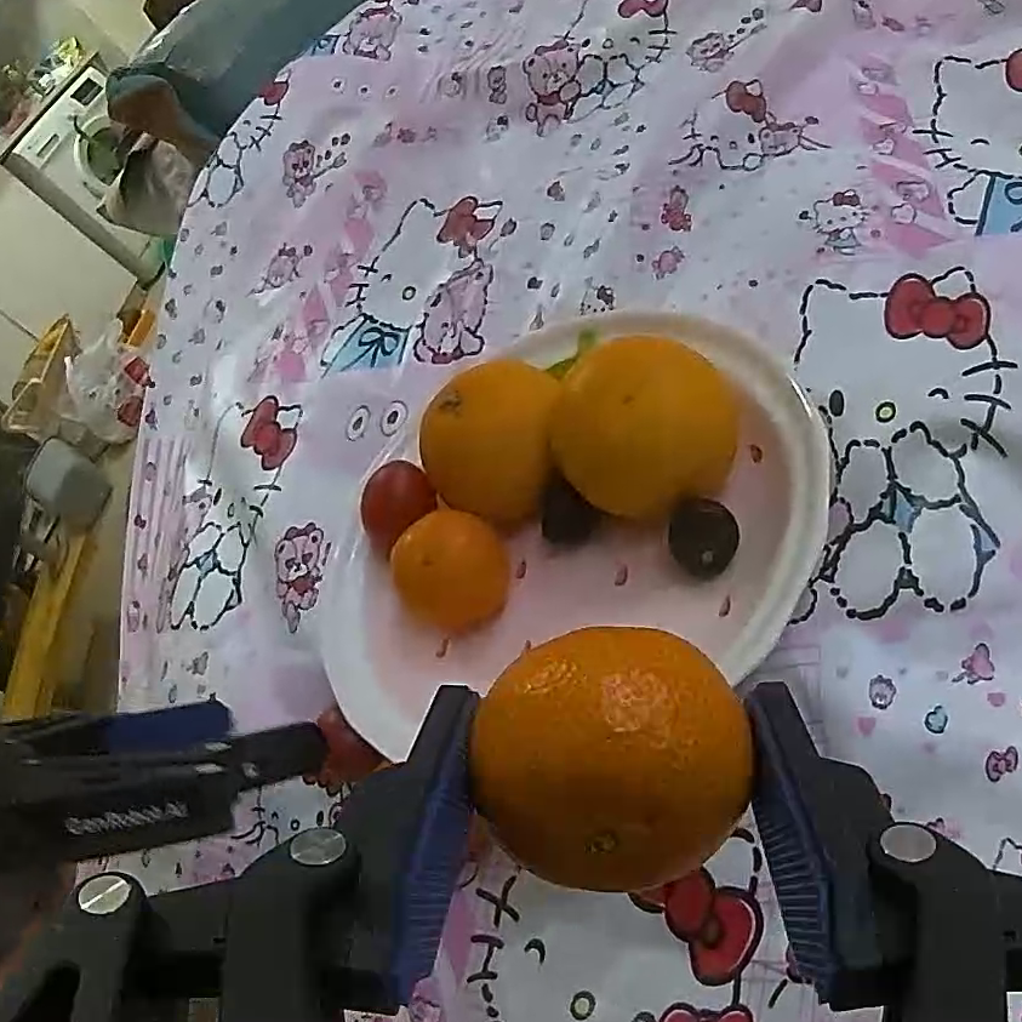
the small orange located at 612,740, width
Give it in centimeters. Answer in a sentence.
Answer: The estimated width of the small orange located at 612,740 is 4.0 cm.
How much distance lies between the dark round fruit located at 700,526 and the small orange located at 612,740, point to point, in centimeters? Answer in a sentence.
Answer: A string stretched from the dark round fruit located at 700,526 to the small orange located at 612,740 would measure 14.7 cm.
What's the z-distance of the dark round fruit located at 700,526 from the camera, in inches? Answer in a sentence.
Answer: The camera sees the dark round fruit located at 700,526 at a depth of 9.5 in.
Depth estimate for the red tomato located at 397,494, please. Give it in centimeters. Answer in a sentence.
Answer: The red tomato located at 397,494 sits 28.2 cm from the camera.
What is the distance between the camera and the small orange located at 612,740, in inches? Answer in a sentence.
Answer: The distance from the camera to the small orange located at 612,740 is 3.9 in.
